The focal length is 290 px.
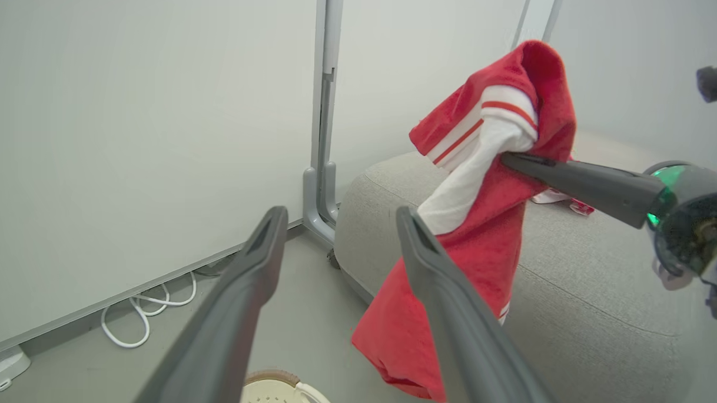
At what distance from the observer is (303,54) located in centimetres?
63.3

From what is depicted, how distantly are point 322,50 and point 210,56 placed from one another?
0.27 meters

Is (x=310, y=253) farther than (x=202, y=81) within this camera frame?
Yes

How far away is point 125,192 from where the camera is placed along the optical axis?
1.627 feet

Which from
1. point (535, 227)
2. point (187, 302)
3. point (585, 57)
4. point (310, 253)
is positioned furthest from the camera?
point (585, 57)

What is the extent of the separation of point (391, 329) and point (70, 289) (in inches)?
24.55

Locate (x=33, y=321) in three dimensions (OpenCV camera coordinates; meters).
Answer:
(-0.580, 0.216, 0.467)

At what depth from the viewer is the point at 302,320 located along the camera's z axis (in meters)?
0.65

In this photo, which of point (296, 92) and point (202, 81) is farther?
point (296, 92)

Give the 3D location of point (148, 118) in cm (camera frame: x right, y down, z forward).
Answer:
(-36.3, -14.3, 47.4)

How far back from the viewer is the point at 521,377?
52 mm

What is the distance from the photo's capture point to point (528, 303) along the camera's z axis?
359 millimetres

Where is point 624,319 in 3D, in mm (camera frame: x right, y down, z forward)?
(292, 130, 310)

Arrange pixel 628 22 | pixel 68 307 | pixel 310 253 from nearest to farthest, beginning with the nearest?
1. pixel 68 307
2. pixel 310 253
3. pixel 628 22

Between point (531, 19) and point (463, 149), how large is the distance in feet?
4.79

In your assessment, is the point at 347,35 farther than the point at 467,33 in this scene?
No

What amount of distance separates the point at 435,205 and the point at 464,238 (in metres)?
0.03

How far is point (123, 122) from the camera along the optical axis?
0.45m

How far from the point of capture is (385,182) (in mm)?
545

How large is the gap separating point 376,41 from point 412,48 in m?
0.17

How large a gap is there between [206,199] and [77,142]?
9.48 inches

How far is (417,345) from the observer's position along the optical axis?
0.20 metres

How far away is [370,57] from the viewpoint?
2.531 feet
